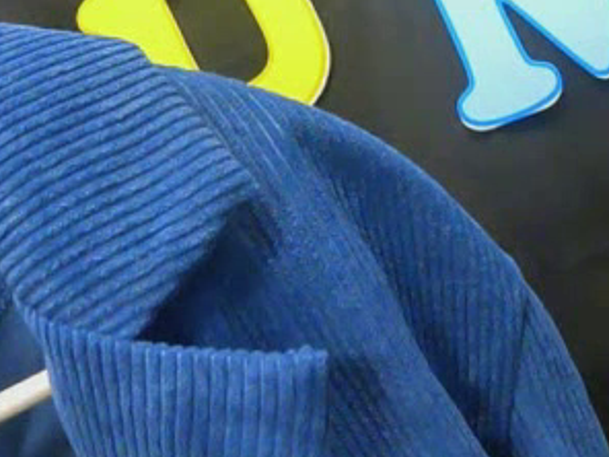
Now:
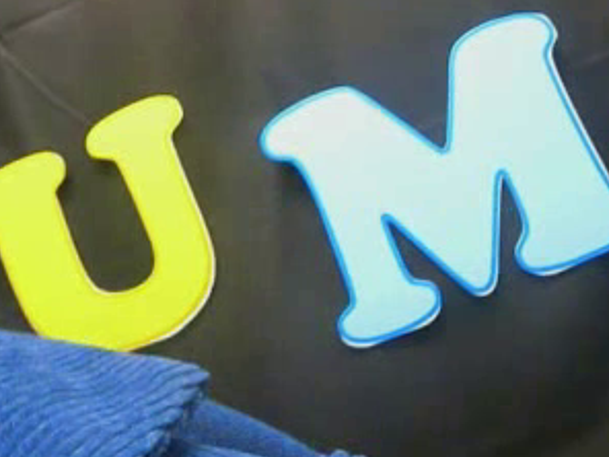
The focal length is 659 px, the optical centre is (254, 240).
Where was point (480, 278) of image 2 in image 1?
[602, 61]
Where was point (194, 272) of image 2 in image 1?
[309, 62]
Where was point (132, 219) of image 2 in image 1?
[243, 15]
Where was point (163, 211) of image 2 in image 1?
[274, 4]
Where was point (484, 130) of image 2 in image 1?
out of view
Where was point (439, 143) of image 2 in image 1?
out of view
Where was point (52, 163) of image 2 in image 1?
out of view
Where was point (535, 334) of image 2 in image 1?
out of view
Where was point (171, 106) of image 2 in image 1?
out of view
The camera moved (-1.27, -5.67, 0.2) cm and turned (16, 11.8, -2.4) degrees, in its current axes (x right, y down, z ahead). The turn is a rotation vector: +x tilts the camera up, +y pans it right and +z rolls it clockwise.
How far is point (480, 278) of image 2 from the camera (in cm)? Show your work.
In image 1: (602, 61)
Lens distortion: too large to triangulate
Estimated depth ≈ 66.2 cm
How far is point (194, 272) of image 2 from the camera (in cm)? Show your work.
In image 1: (309, 62)
Lens distortion: too large to triangulate
Estimated depth ≈ 74.0 cm
